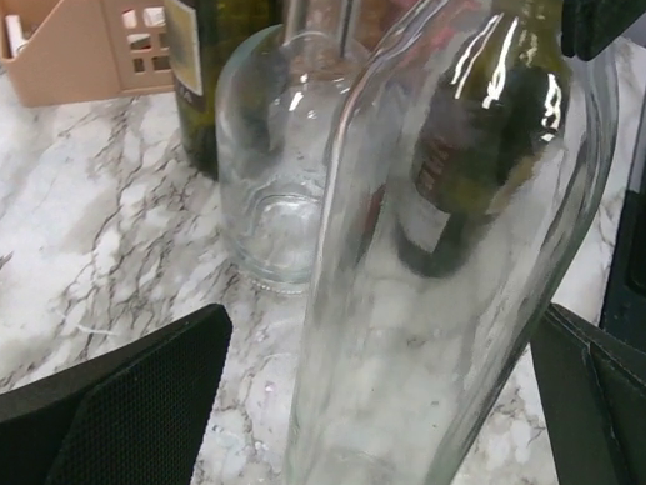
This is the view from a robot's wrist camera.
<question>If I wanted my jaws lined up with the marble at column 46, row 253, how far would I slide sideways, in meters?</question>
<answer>0.218 m to the left</answer>
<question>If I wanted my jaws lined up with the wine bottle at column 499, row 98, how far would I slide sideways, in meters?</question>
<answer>0.024 m to the right</answer>
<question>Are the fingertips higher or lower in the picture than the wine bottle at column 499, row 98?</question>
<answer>Lower</answer>
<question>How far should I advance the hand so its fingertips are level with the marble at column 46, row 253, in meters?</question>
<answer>Approx. 0.137 m</answer>
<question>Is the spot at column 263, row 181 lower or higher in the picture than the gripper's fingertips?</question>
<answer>Higher</answer>
